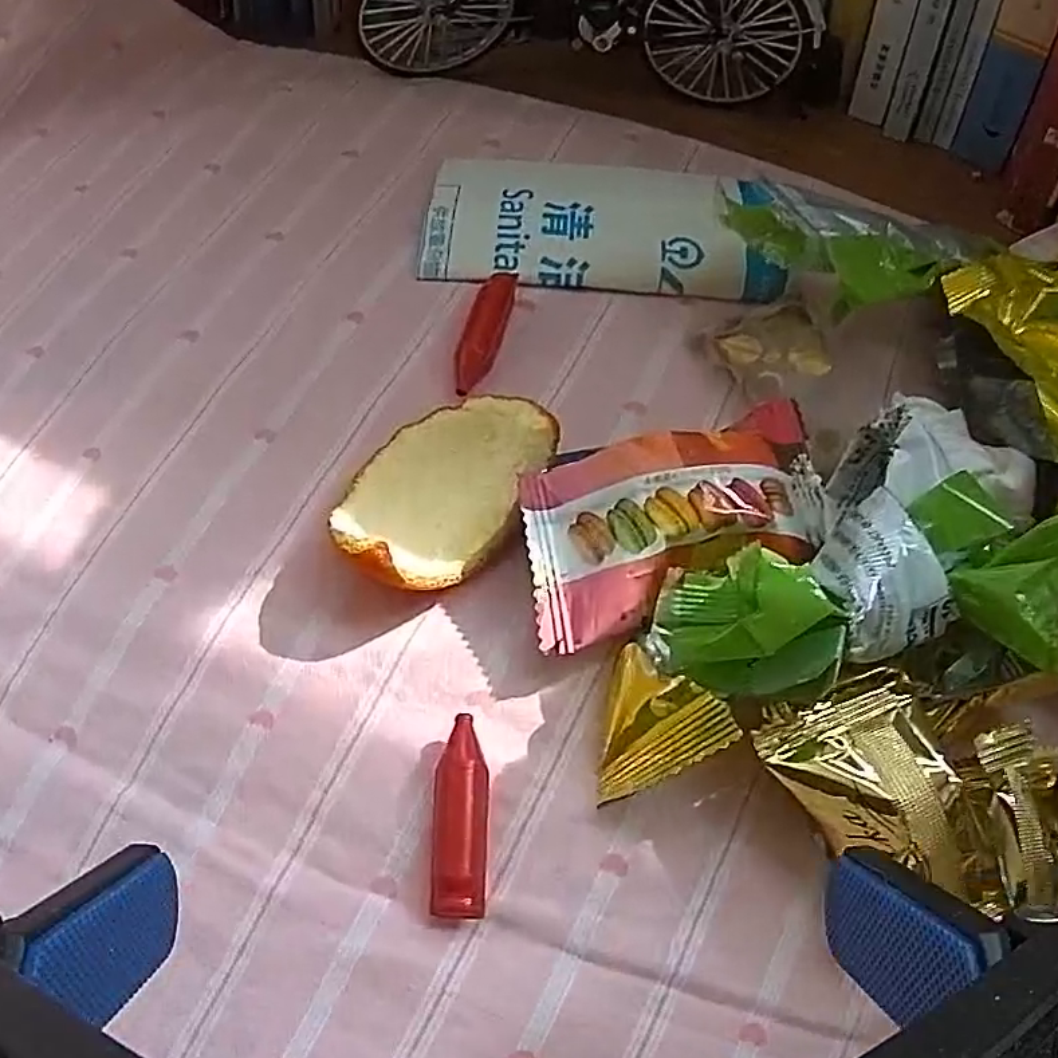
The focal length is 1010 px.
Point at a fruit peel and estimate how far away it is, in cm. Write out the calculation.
Location: (443, 492)
Opposite edges: (387, 441), (509, 524)
Size in the image = √((509 - 387)² + (524 - 441)²) = 148 px
True size ≈ 3.9 cm
Distance from the camera = focal length × true size / size in the image = 1010 × 3.9 / 148 = 26.6 cm
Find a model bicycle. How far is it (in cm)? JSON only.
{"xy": [583, 10], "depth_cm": 33.5}
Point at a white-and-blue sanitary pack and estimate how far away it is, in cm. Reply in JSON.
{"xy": [583, 238], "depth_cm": 30.0}
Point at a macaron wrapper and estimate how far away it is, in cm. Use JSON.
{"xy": [664, 533], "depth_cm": 23.0}
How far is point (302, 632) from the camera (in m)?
0.245
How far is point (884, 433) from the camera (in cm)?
23.0
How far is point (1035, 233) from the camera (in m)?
0.309
